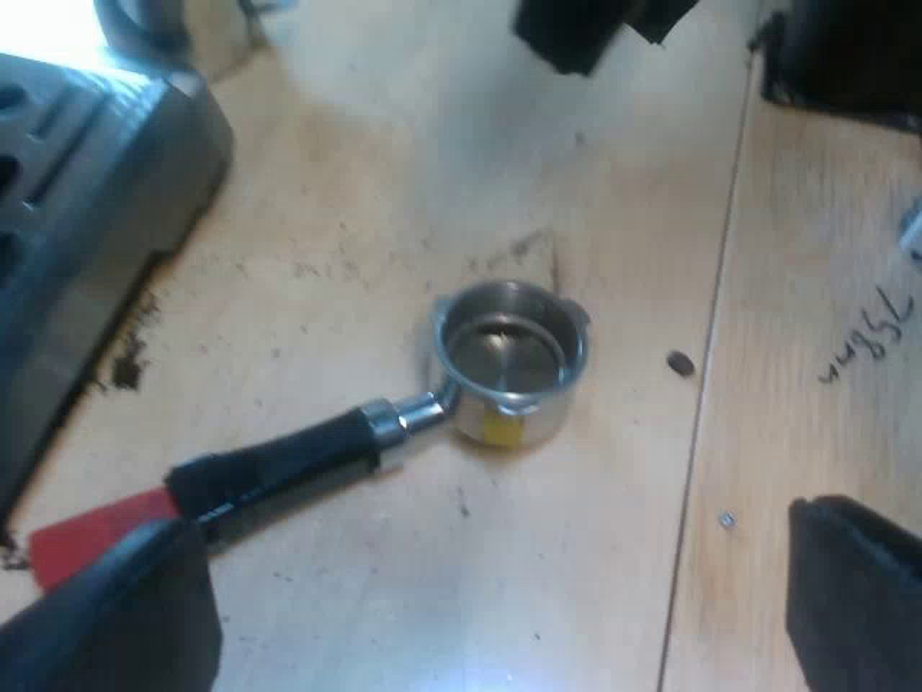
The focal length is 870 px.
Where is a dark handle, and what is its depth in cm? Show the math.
Location: (212, 486)
Opposite edges: (174, 500), (373, 437)
Span in pixels = √((373 - 174)² + (500 - 437)²) = 209 px
Actual span ≈ 7.1 cm
Depth = focal length · actual span / span in pixels = 870 · 7.1 / 209 = 29.6 cm
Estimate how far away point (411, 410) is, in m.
0.328
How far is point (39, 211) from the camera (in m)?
0.324
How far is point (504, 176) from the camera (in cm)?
42.3
